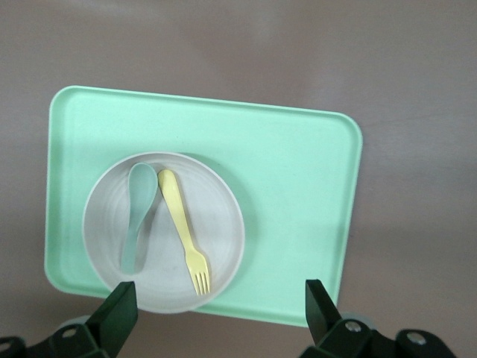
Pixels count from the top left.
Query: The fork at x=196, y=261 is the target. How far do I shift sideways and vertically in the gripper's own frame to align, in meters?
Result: left: 0.042 meters / down: 0.063 meters
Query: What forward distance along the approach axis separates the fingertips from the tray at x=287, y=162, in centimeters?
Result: 18.9 centimeters
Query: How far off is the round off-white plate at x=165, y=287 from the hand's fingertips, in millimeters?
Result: 236 millimeters
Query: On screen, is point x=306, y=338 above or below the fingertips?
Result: below
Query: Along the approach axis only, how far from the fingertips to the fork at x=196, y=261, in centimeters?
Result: 18.7 centimeters
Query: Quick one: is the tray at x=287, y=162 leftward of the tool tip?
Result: no
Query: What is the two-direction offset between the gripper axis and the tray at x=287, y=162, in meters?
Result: right: 0.069 meters / up: 0.060 meters
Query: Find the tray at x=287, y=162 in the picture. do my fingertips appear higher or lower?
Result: lower
